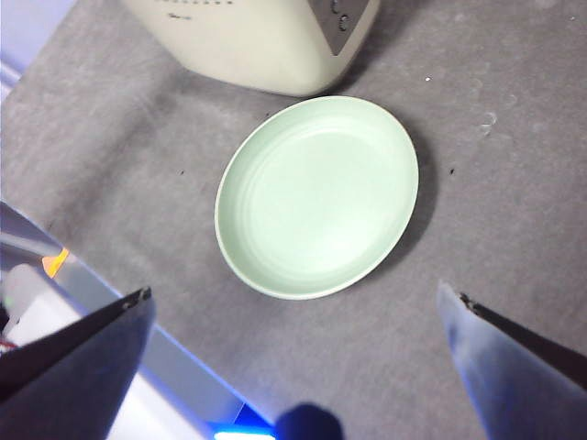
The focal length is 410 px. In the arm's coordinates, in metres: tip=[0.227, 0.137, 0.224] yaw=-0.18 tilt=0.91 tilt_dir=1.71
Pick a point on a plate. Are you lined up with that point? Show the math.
Plate: at (315, 198)
Where the gripper would land, going straight down: (402, 374)
Offset right in the image ≈ -0.063 m
Offset up in the image ≈ 0.157 m
Image right, in the arm's axes = (cos(yaw), sin(yaw)) = (cos(-0.18), sin(-0.18)) = (0.984, -0.179)
Image up, in the arm's axes = (-sin(yaw), cos(yaw)) = (0.179, 0.984)
Move = offset right × image right + offset up × image up = -0.063 × (0.984, -0.179) + 0.157 × (0.179, 0.984) = (-0.034, 0.166) m
Target = tip + move = (0.227, 0.137) + (-0.034, 0.166) = (0.193, 0.303) m
Distance to move = √((-0.034)² + 0.166²) = 0.169 m
Lined up (within 0.02 m)? 0.169 ≥ 0.02, so no
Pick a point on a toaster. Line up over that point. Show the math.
Toaster: at (257, 46)
Where the gripper would land, going straight down: (402, 374)
Offset right in the image ≈ -0.084 m
Offset up in the image ≈ 0.266 m
Image right, in the arm's axes = (cos(yaw), sin(yaw)) = (cos(-0.18), sin(-0.18)) = (0.984, -0.179)
Image up, in the arm's axes = (-sin(yaw), cos(yaw)) = (0.179, 0.984)
Move = offset right × image right + offset up × image up = -0.084 × (0.984, -0.179) + 0.266 × (0.179, 0.984) = (-0.035, 0.277) m
Target = tip + move = (0.227, 0.137) + (-0.035, 0.277) = (0.192, 0.414) m
Distance to move = √((-0.035)² + 0.277²) = 0.279 m
Already lined up (within 0.02 m)? 0.279 ≥ 0.02, so no
